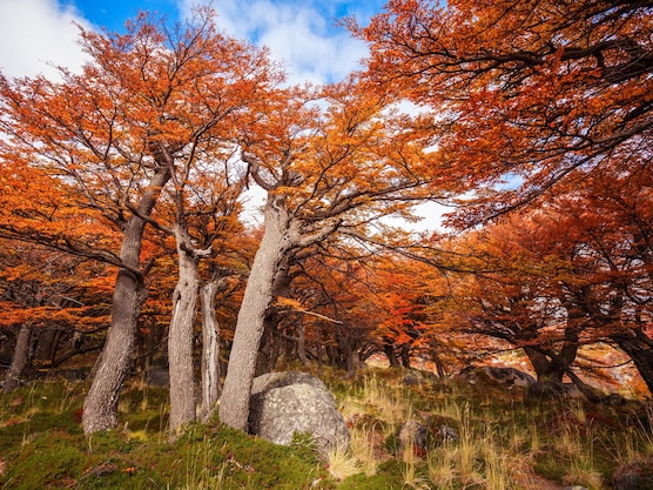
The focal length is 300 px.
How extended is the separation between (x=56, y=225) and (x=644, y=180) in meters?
10.3

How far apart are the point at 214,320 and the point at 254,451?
279cm

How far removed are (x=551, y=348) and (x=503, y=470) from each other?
6.29 meters

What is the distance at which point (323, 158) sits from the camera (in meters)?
6.06

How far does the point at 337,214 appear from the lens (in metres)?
6.91

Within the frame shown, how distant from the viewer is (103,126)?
6358 millimetres

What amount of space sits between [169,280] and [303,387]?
6614 mm

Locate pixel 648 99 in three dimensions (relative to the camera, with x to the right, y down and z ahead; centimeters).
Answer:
(377, -171, 368)

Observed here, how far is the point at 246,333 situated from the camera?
5.62 m

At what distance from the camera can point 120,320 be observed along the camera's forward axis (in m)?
7.05

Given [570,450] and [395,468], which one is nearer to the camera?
[395,468]

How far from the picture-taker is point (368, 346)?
23.3 metres

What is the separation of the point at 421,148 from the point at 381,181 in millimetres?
1204

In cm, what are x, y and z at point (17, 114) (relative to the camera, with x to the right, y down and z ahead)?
(-657, -276, 602)

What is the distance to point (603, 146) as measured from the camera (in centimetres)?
366

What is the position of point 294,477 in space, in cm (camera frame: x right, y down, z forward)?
(-45, 314, 400)

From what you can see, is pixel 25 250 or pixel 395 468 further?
pixel 25 250

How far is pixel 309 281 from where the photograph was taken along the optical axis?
13.8m

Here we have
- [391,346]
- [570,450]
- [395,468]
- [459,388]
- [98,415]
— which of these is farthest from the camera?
[391,346]

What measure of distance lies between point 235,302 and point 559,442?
12.1 metres

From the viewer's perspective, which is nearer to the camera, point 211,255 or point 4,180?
point 4,180

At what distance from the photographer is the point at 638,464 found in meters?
4.09

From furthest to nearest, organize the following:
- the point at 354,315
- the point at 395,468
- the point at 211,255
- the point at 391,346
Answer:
1. the point at 391,346
2. the point at 354,315
3. the point at 211,255
4. the point at 395,468
